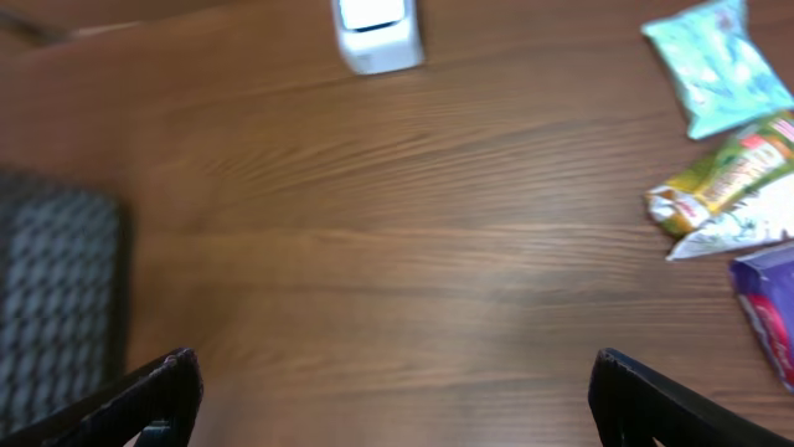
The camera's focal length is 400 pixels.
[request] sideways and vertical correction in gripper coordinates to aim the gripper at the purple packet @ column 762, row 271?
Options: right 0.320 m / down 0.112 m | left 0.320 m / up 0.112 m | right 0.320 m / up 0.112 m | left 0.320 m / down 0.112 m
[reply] right 0.320 m / down 0.112 m
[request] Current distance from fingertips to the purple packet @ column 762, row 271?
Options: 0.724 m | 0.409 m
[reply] 0.409 m
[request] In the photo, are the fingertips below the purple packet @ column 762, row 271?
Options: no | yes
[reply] yes
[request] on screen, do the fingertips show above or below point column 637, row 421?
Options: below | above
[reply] above
